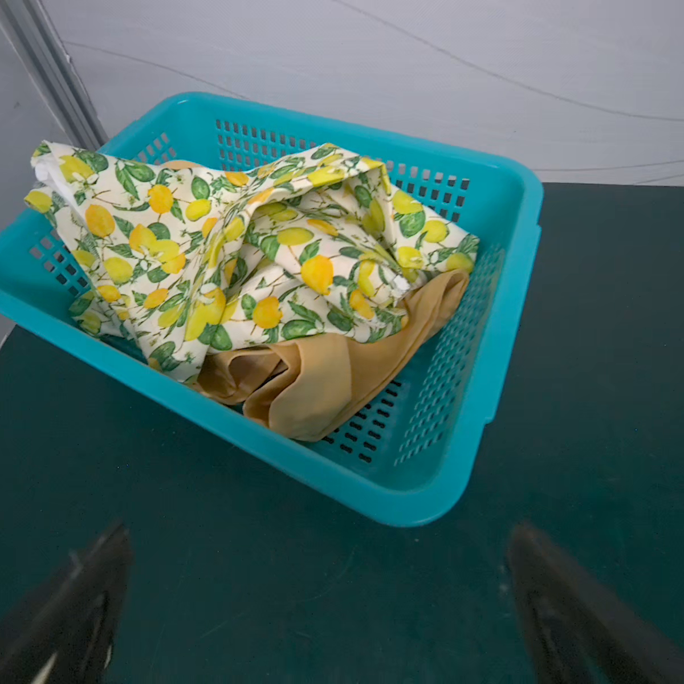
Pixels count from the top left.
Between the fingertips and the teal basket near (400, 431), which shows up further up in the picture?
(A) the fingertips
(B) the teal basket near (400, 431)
B
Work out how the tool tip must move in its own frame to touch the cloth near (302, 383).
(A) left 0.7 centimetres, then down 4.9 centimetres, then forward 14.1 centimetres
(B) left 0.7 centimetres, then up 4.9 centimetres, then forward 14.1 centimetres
A
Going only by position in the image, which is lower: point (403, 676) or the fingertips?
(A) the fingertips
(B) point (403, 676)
B
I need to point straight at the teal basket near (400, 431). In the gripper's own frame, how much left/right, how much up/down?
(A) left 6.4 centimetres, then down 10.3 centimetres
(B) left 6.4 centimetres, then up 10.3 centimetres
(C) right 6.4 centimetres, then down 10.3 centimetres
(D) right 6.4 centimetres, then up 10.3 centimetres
C
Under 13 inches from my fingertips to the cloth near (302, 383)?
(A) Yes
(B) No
A
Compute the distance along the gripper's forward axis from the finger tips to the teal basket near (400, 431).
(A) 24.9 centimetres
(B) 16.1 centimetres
B
